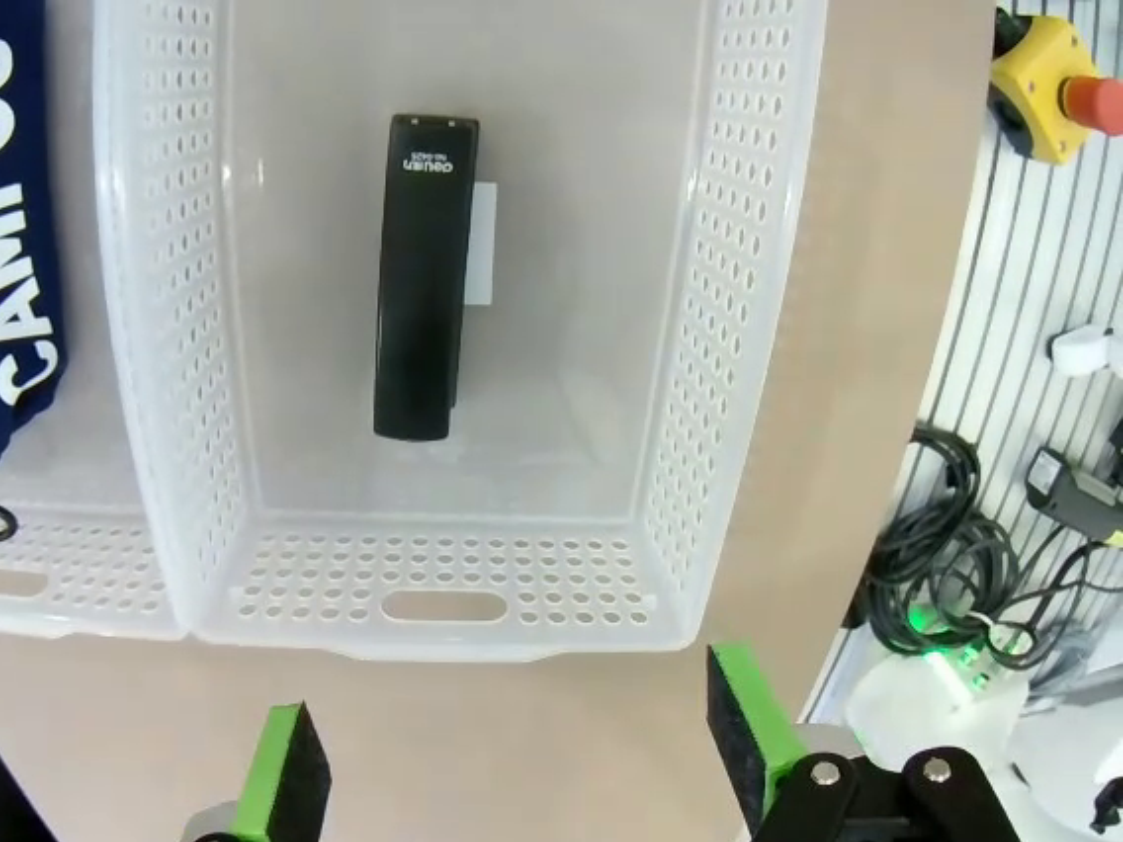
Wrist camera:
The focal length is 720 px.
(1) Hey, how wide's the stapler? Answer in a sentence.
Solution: For the stapler, the width is 28 mm.
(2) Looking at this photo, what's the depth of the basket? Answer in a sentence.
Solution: The distance from the camera to the basket is 237 mm.
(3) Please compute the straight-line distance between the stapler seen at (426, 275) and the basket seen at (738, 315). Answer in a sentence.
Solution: The segment joining the stapler and the basket has a length of 109 mm.
